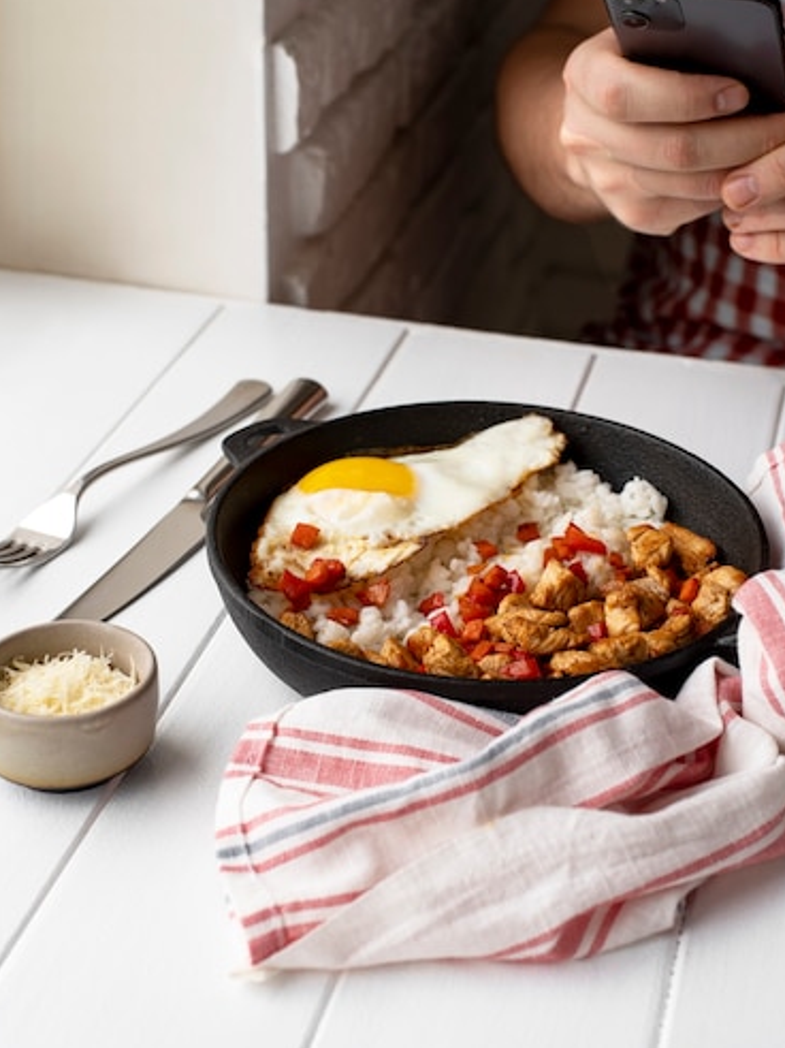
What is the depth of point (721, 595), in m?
1.051
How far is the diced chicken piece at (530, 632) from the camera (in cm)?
101.9
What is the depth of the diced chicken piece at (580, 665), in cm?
98.8
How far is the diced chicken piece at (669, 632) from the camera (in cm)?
102.2
